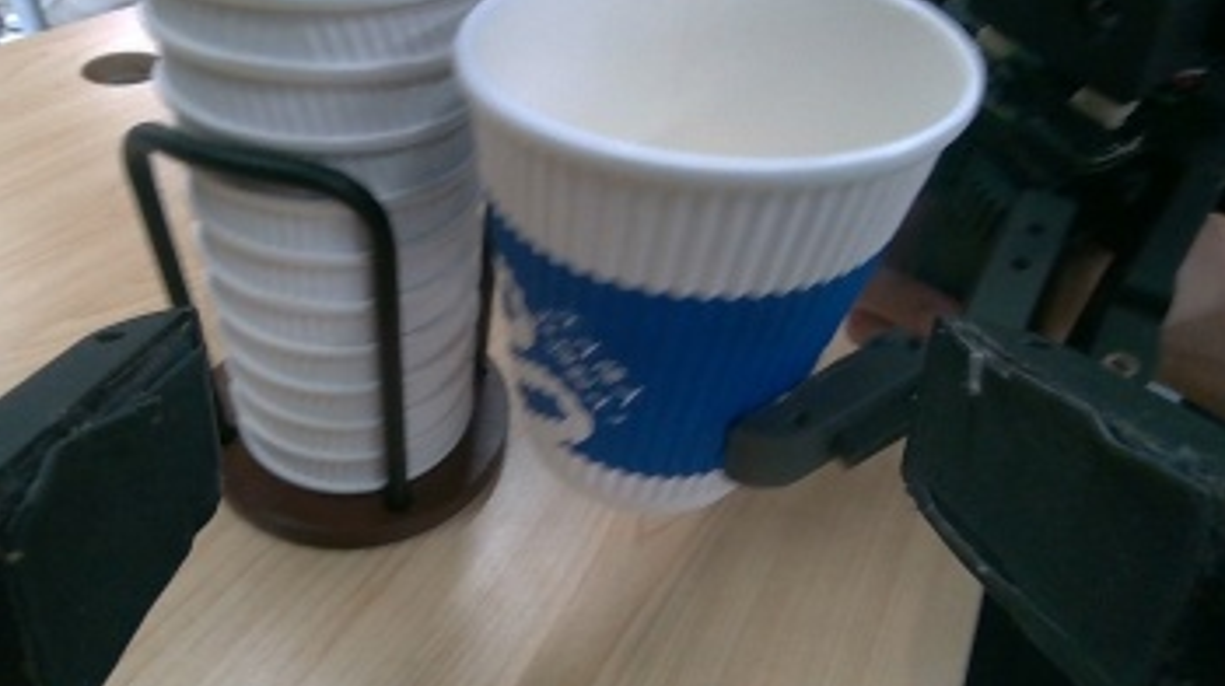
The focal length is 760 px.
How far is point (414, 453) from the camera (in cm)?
23.7
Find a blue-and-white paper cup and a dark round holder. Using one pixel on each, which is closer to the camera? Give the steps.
Blue-and-white paper cup: pixel (722, 99), depth ~ 15.6 cm
Dark round holder: pixel (341, 519), depth ~ 23.2 cm
Compare the depths: 15.6 < 23.2
Closer to the camera: blue-and-white paper cup
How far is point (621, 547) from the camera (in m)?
0.247
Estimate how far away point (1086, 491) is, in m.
0.067
